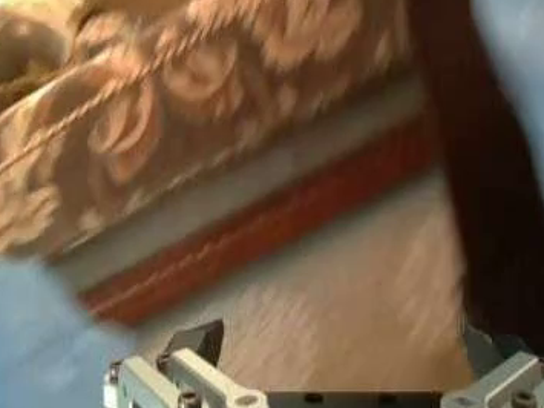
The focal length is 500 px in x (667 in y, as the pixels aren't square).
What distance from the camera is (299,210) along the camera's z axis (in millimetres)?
1025

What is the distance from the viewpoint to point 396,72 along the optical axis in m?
0.95

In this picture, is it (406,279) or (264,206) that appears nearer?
(406,279)

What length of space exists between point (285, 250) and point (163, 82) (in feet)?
1.36

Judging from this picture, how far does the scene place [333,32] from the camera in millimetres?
875

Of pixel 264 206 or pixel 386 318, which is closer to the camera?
pixel 386 318

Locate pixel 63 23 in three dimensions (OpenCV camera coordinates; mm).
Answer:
(-533, -350, 1317)

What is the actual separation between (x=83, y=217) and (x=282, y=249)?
16.96 inches

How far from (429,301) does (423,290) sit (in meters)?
0.03

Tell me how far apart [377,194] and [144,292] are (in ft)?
1.65

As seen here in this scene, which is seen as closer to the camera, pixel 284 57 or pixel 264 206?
pixel 284 57

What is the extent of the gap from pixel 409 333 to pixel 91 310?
63.9 centimetres

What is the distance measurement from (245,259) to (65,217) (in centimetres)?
34.9

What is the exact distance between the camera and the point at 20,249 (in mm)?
929

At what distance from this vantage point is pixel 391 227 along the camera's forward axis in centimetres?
102.9

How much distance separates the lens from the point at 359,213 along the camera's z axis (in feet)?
3.67

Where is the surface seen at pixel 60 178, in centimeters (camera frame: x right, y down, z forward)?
(-37.1, -3.5, 91.6)

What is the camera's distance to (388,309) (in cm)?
86.9

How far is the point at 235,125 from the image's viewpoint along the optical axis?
35.36 inches

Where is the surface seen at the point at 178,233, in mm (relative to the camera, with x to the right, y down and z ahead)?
(-186, 44, 1036)

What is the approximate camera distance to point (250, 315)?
103.8 cm
